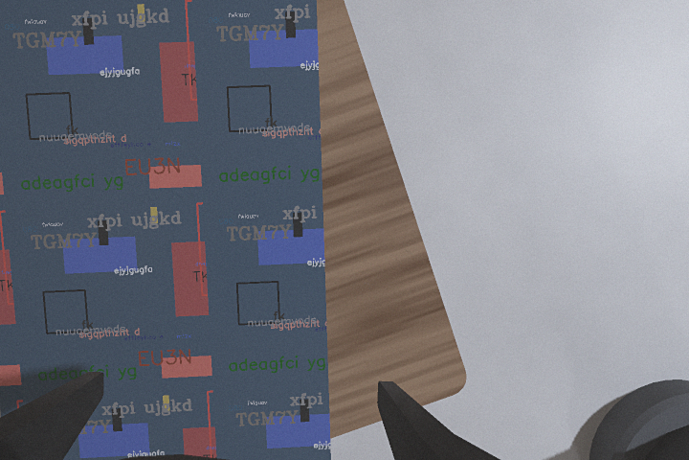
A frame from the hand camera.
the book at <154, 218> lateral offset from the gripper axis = left by 5.1 cm
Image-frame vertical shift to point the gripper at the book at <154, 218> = up
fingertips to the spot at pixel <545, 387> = 21.0 cm
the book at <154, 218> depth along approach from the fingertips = 11.5 cm
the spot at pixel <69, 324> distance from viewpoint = 27.4 cm
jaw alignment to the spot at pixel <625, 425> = right by 19.0 cm, down by 6.6 cm
